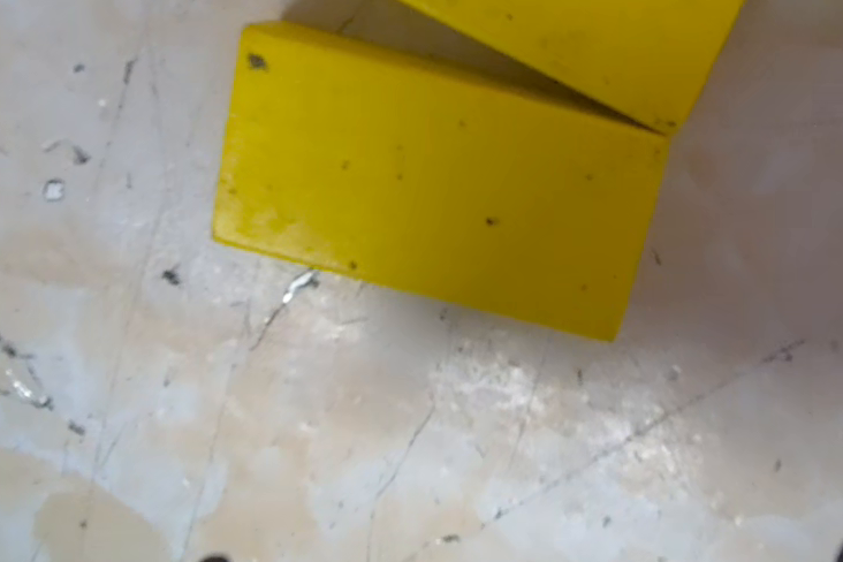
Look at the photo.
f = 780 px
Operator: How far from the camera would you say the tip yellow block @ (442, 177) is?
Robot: about 4 inches
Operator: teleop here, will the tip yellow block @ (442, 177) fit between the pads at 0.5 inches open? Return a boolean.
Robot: false
